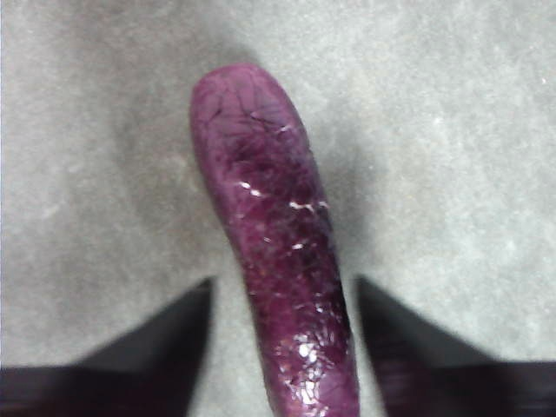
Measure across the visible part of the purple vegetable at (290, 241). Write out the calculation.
Real size ≈ 3.1 cm
Edges: (238, 257), (331, 229)
Apparent size = √((331 − 238)² + (257 − 229)²) = 97 px
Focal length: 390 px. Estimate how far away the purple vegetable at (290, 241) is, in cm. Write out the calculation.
Distance from the camera = focal length × real size ÷ apparent size = 390 × 3.1 ÷ 97 = 12.5 cm
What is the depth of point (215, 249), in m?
0.153
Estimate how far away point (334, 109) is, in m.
0.165
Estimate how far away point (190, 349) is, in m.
0.108
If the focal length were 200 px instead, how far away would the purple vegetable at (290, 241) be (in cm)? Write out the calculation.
Distance from the camera = focal length × real size ÷ apparent size = 200 × 3.1 ÷ 97 = 6.4 cm
